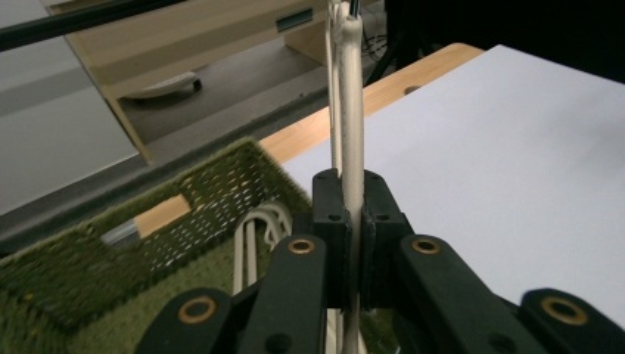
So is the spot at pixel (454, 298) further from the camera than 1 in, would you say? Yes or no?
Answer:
Yes
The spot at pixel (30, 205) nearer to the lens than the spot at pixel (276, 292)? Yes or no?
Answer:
No
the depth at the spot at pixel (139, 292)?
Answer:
Approximately 13.9 in
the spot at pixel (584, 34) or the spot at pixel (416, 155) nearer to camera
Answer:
The spot at pixel (416, 155)
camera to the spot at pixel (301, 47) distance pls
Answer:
Approximately 80.8 in
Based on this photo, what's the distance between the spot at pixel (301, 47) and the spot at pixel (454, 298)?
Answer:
Approximately 85.5 in
